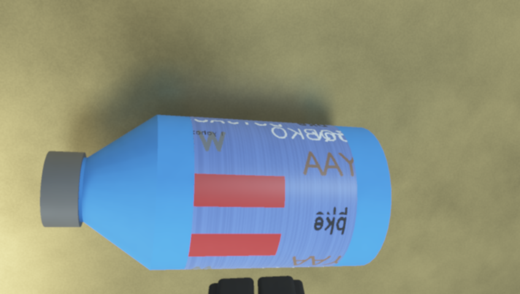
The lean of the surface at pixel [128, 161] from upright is 29°.
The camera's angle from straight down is 26°.
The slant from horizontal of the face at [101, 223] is 39°.
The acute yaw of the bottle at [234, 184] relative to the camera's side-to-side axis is 8°.
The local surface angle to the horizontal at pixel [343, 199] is 26°.
